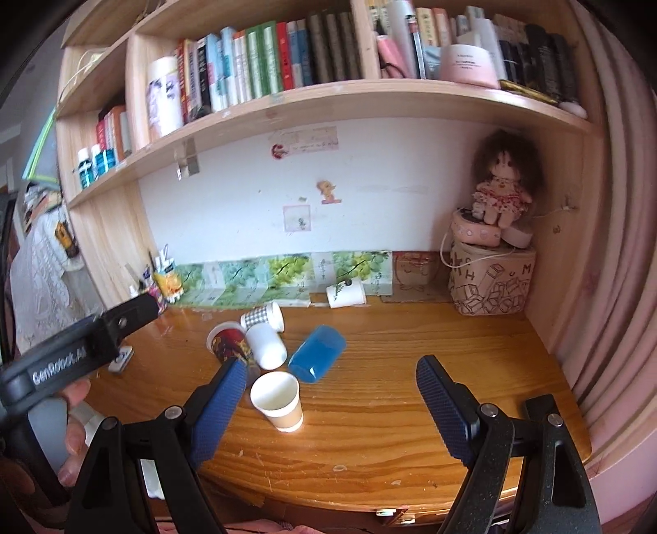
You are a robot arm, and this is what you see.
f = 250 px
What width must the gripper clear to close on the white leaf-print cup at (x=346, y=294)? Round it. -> Maybe 9 centimeters.
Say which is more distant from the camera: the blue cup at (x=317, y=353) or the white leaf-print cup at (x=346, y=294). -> The white leaf-print cup lies farther out.
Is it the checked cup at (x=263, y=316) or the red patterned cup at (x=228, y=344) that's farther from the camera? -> I think the checked cup.
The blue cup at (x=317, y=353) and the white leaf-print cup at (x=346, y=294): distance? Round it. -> It's about 20 centimeters.
